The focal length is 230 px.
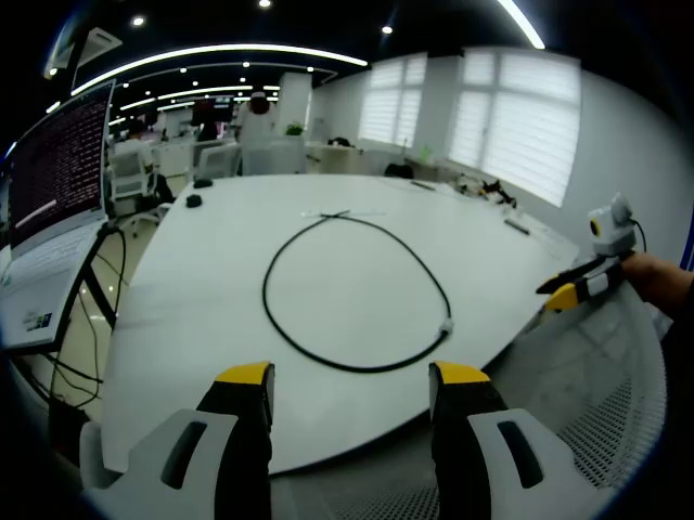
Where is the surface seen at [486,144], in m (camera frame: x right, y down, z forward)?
(1.465, -1.269, 1.928)

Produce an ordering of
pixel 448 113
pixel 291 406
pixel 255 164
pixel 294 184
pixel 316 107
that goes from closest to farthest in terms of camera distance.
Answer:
pixel 291 406 < pixel 294 184 < pixel 255 164 < pixel 448 113 < pixel 316 107

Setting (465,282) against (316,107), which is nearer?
(465,282)

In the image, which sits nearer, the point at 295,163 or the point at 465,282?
the point at 465,282

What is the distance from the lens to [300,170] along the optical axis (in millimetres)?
1396

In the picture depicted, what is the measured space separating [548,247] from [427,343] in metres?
0.894

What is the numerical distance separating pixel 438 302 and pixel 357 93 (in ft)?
14.746

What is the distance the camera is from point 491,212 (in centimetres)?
96.5

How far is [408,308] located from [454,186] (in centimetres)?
122.6

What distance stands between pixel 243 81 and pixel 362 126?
331.5cm

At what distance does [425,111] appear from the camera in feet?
8.035

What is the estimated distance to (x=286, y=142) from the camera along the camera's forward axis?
130.4 centimetres

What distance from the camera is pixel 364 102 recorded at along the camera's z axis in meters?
3.390

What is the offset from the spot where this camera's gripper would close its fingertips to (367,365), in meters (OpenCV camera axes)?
(0.017, 0.068, 0.145)

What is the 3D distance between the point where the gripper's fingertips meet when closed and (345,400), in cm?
13.8

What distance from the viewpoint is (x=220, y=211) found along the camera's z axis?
586 millimetres

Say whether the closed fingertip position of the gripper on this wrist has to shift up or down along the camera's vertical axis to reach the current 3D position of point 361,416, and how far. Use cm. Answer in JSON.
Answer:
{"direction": "down", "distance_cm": 10.5}

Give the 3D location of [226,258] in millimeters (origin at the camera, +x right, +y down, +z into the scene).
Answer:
(-244, -7, 405)

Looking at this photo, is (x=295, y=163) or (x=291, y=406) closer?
(x=291, y=406)

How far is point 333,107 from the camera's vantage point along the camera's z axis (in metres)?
4.173

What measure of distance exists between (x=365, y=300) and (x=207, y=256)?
0.325m

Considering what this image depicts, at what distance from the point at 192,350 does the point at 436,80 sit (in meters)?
3.396

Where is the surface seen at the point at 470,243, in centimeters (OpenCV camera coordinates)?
(34.9, -5.5, 60.6)

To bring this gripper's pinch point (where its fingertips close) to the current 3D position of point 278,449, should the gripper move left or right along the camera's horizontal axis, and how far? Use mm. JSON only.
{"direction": "left", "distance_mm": 73}

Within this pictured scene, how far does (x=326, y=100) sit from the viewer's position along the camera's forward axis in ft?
14.165

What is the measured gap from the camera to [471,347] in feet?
0.963

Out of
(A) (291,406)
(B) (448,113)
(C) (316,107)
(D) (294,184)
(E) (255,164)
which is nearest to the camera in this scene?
(A) (291,406)
